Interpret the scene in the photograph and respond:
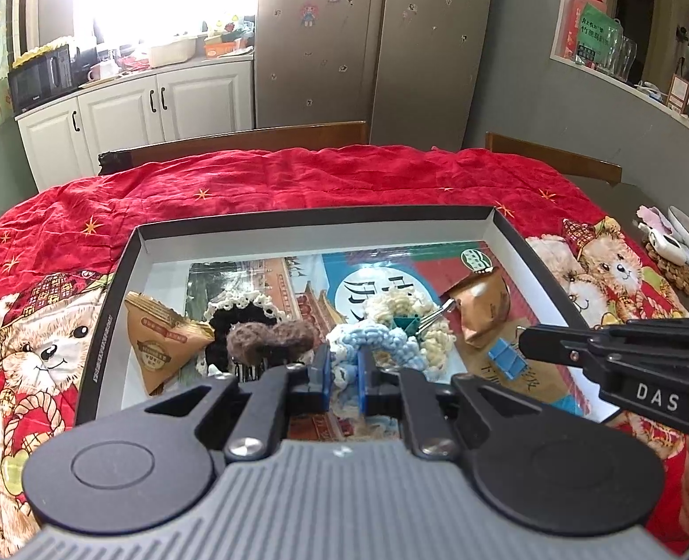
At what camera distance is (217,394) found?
0.083 m

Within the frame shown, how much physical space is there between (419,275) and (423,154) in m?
0.272

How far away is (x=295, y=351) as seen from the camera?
15.6 centimetres

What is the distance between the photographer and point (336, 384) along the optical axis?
134 mm

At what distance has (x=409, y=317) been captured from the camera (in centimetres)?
19.5

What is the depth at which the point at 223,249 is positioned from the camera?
0.245 metres

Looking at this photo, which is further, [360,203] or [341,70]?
[341,70]

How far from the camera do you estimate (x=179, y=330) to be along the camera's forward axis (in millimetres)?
171

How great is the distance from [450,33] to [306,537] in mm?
1431

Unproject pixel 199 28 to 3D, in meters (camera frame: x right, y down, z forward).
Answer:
(-0.772, -1.324, 1.231)

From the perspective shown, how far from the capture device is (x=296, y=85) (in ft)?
3.360

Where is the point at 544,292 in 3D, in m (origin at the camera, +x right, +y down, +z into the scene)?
(0.159, 0.011, 0.227)

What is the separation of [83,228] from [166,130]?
52.96 inches

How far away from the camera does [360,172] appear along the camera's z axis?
377 mm

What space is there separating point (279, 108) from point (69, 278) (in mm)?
1059

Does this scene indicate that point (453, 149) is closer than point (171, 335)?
No

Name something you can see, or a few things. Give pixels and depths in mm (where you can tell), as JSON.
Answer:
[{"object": "round brown woven coaster", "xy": [679, 274]}, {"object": "wrinkled red quilted cloth", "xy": [302, 178], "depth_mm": 361}]

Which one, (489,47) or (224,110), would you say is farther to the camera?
(224,110)
